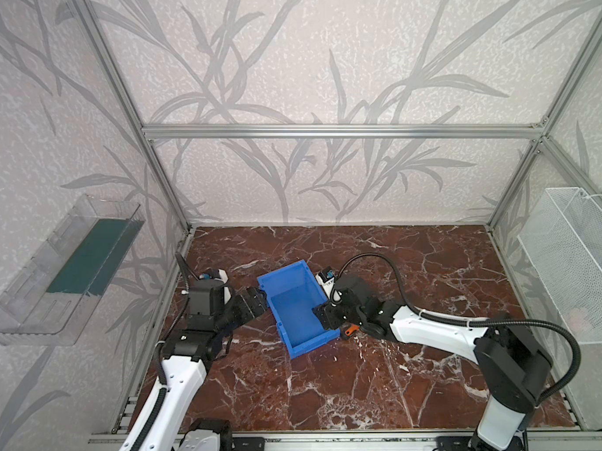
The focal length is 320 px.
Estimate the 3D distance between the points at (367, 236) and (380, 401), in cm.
58.6
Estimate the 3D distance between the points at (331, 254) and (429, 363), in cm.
48.2
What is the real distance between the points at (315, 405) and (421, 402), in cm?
27.3
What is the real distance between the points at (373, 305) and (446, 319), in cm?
17.4
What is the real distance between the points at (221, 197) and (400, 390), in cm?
87.1
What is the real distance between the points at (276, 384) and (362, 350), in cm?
25.5
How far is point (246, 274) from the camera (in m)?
1.093
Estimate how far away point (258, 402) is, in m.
0.834
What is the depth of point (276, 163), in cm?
107.3
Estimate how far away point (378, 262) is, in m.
1.128
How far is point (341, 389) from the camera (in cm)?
85.7
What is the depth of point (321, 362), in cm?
89.9
